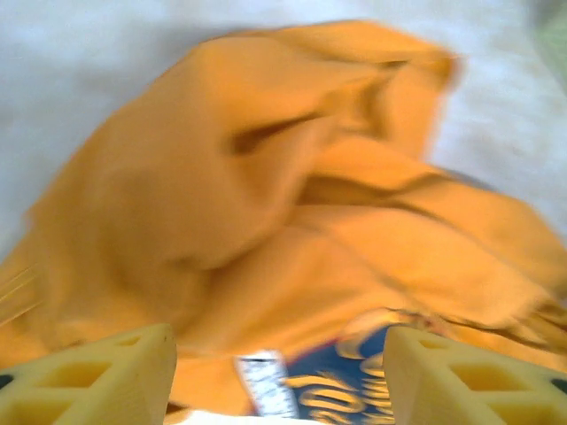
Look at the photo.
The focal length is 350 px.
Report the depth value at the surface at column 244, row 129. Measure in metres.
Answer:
Depth: 0.23m.
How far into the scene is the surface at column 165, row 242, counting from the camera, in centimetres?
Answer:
18cm, roughly.
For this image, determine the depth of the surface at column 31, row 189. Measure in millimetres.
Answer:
It's about 204mm away.
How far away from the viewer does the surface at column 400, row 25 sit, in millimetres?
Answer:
It's roughly 352mm from the lens.
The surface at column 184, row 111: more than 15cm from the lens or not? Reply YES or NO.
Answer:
YES
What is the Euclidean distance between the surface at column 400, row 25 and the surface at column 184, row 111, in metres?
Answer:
It comes to 0.27m.
